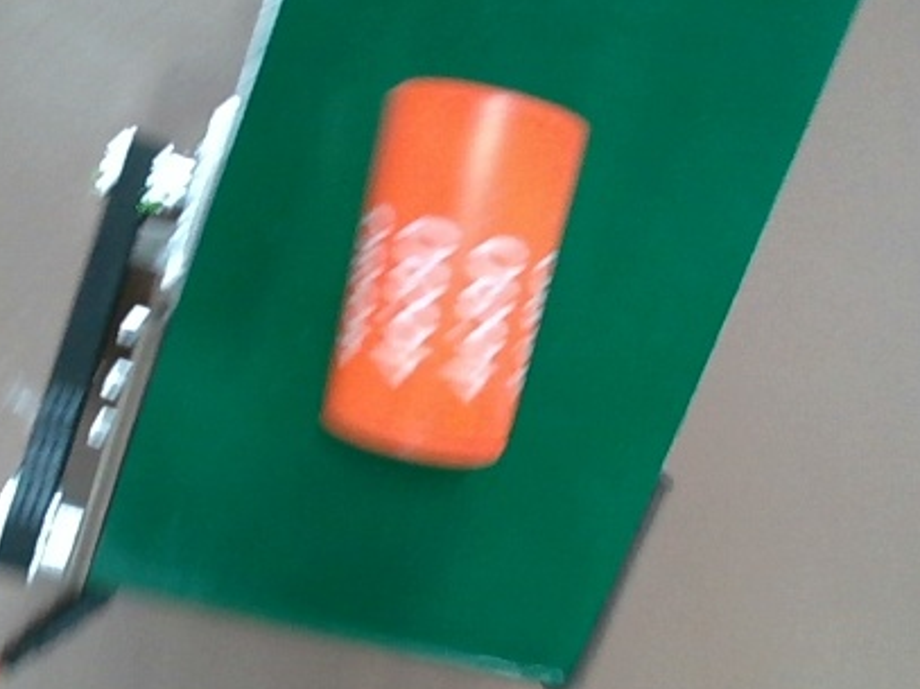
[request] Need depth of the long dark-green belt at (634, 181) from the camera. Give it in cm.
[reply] I'd say 23.2 centimeters.
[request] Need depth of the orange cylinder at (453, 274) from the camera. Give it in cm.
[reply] I'd say 20.7 centimeters.
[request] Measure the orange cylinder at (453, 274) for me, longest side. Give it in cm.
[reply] around 9.1 centimeters
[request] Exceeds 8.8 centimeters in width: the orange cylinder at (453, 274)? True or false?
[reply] False.
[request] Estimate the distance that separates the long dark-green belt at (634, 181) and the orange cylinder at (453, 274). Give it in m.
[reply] approx 0.063 meters
